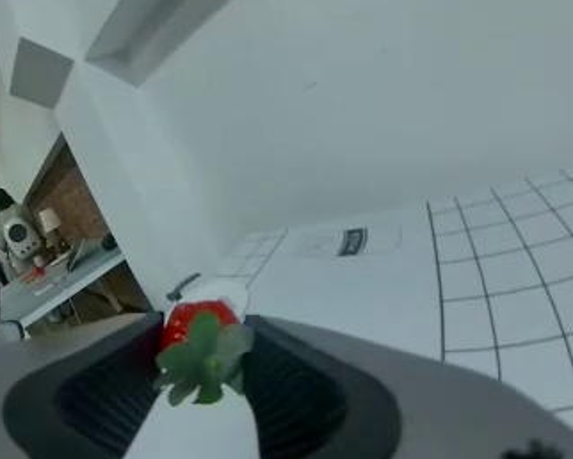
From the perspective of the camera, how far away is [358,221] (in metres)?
0.563

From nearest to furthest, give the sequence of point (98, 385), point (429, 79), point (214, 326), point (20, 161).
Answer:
point (98, 385) < point (214, 326) < point (429, 79) < point (20, 161)

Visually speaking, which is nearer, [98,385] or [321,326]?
[98,385]

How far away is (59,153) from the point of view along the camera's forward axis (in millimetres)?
1306

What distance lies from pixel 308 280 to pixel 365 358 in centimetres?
36.9

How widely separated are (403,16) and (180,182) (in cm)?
81.9

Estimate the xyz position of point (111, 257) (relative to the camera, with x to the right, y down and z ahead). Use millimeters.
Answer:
(-817, 161, 1105)

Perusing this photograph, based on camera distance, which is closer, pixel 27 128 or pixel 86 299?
pixel 27 128

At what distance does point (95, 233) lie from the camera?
1.611m

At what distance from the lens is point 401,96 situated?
1.667 ft

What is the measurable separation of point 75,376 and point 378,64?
61.7cm

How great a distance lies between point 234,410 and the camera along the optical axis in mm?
272

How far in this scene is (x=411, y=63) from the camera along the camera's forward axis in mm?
464

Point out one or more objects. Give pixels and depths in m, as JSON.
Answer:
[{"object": "green leaf cap", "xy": [200, 349], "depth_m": 0.101}]

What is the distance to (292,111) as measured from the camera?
2.005ft

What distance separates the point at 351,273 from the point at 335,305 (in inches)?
2.67

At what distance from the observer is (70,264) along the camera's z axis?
1.067 meters

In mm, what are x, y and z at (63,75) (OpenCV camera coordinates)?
(-752, -526, 613)
